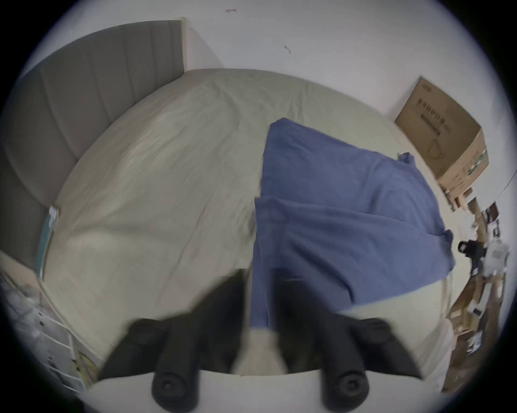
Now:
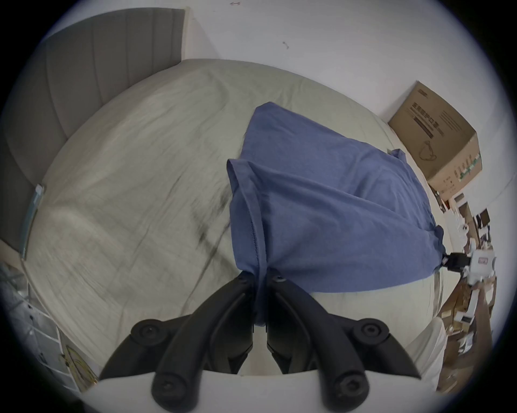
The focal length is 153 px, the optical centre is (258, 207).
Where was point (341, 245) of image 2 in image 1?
[358, 260]
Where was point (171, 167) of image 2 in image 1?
[195, 195]
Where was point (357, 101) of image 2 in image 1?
[363, 102]
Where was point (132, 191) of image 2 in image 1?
[158, 221]
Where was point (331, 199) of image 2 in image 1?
[349, 217]
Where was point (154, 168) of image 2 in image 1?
[178, 197]
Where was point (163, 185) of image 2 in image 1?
[190, 215]
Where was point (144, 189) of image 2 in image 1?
[171, 219]
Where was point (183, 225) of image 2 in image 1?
[215, 254]
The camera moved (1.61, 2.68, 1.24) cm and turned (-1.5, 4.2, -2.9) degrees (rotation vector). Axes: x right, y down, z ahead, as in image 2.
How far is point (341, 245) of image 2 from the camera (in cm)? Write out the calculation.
Match in image 1: (358, 260)
Lens distortion: too large to triangulate
Depth by eye ≈ 17.0 cm
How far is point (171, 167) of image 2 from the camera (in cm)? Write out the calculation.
Match in image 1: (195, 195)
Lens distortion: too large to triangulate
Depth by eye ≈ 17.7 cm
